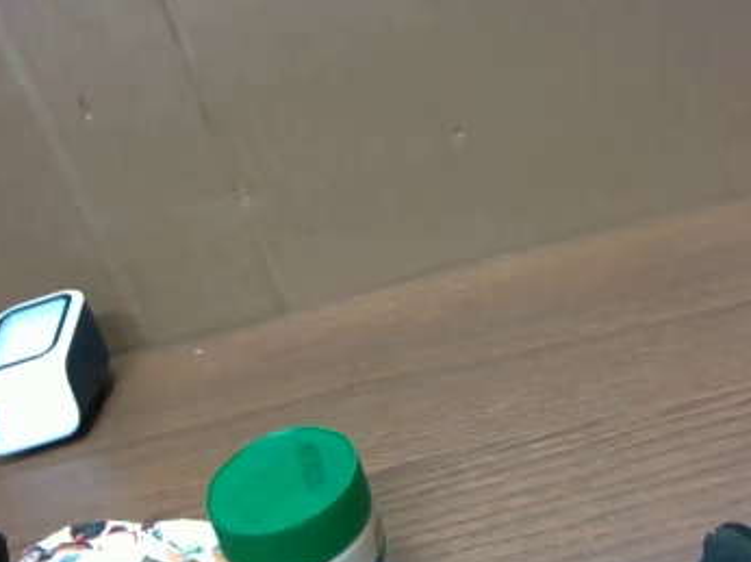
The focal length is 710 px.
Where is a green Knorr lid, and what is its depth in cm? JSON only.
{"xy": [287, 493], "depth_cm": 28.2}
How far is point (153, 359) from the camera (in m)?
0.667
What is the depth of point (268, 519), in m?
0.272
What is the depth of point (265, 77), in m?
0.575
